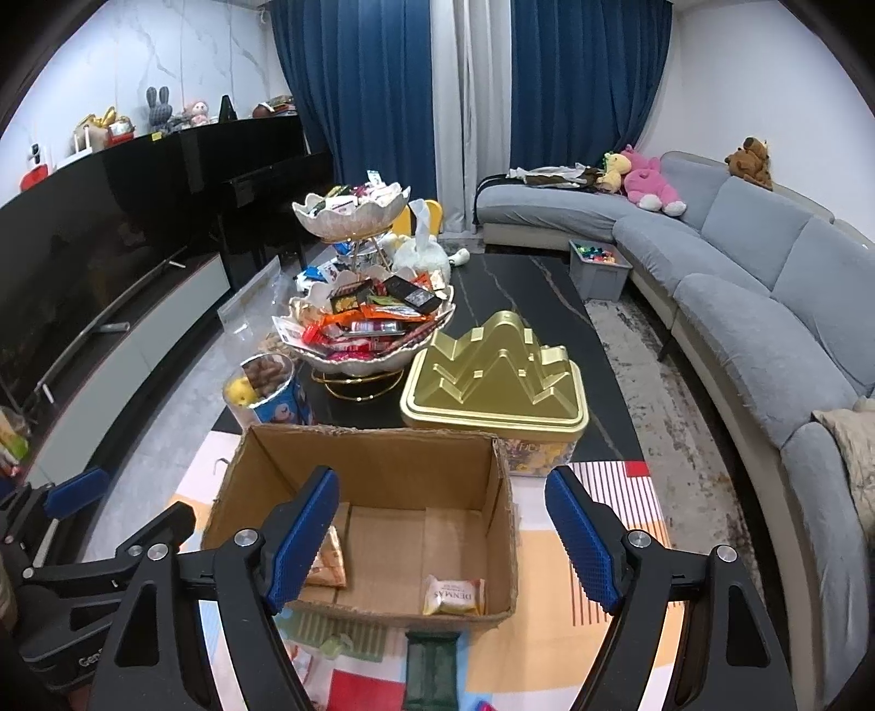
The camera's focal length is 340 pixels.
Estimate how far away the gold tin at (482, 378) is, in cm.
36.8
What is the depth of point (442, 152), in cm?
202.6
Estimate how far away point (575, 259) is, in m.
1.541
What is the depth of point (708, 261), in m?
1.004
